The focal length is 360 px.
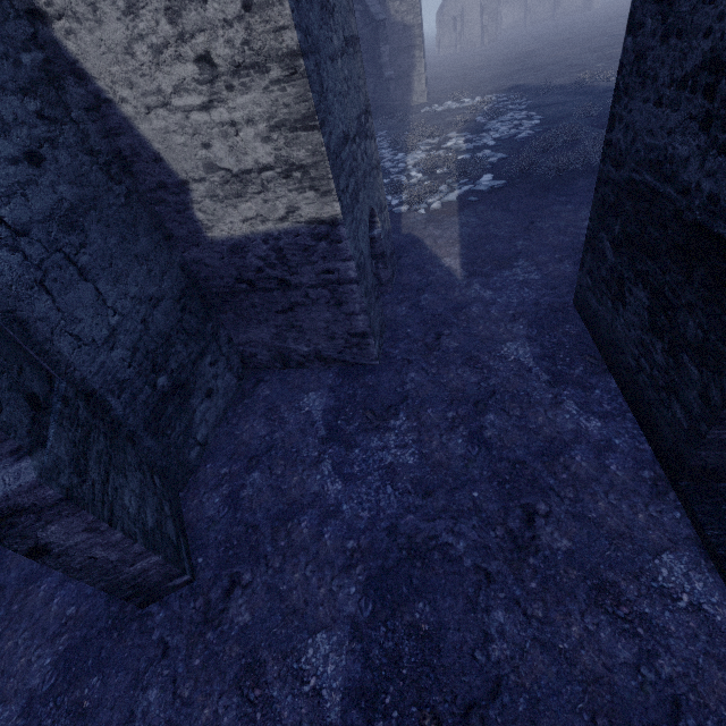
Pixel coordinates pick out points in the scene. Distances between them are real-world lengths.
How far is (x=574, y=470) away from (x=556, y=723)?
226cm

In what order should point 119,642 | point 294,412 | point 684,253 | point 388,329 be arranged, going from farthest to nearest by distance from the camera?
point 388,329 > point 294,412 > point 119,642 > point 684,253

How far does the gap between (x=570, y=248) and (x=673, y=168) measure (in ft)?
15.1

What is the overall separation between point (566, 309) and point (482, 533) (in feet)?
13.9

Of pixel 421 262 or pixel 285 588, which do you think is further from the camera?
pixel 421 262

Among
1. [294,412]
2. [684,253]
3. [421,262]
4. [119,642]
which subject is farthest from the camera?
[421,262]

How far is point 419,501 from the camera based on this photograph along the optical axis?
14.0 feet

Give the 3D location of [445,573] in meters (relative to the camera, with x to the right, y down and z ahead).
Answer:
(0.83, 2.12, 3.66)

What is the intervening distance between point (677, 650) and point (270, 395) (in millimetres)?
5544

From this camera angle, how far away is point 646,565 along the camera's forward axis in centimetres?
336

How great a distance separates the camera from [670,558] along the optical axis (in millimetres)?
3355

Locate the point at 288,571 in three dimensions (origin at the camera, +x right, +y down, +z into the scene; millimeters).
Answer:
(-818, 2292, 3996)

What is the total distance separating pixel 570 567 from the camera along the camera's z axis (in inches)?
137

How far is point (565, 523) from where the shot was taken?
3762mm

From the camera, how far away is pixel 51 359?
3.54 meters

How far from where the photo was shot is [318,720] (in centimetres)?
305

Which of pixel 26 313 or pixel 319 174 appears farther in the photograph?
pixel 319 174

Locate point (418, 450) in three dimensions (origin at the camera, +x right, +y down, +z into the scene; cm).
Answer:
(72, 116, 478)

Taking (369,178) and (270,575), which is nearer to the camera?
(270,575)

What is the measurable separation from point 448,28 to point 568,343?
6940cm

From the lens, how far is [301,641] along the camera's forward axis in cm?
349

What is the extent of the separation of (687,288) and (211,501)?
5776 mm

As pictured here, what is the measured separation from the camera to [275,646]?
3.51 meters
